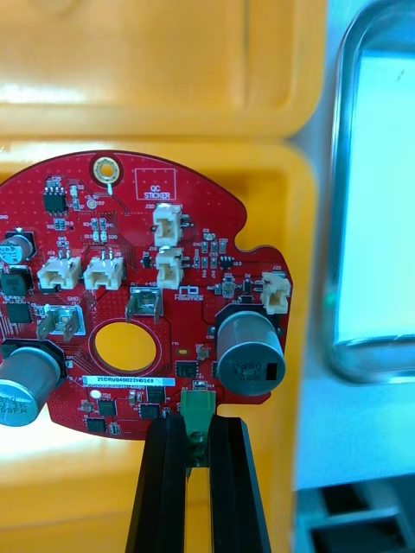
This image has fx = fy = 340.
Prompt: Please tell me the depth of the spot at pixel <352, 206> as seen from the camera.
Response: About 9.8 inches from the camera.

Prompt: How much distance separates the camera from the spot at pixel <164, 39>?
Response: I'd say 8.2 inches.

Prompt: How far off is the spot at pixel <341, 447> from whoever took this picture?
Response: Depth: 12.0 inches.

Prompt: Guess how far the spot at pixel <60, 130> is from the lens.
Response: Estimated at 6.0 inches.

